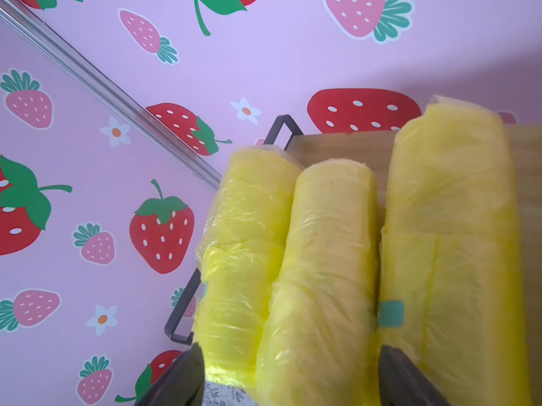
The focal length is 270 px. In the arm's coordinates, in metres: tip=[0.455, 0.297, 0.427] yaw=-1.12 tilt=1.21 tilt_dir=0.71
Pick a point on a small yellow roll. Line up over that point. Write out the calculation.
Small yellow roll: at (313, 353)
Spot straight below the gripper: (309, 374)
Offset right in the image: about 0.002 m
Offset up in the image: about 0.007 m
Image right, in the arm's axes = (cos(yaw), sin(yaw)) = (cos(-1.12), sin(-1.12)) = (0.436, -0.900)
Image up, in the arm's axes = (-sin(yaw), cos(yaw)) = (0.900, 0.436)
Move = offset right * image right + offset up * image up = 0.002 * (0.436, -0.900) + 0.007 * (0.900, 0.436) = (0.007, 0.001) m
Goal = tip + move = (0.455, 0.297) + (0.007, 0.001) = (0.462, 0.298) m
Distance to move = sqrt(0.007^2 + 0.001^2) = 0.007 m
Already lined up (within 0.02 m)? 0.007 < 0.02, so yes
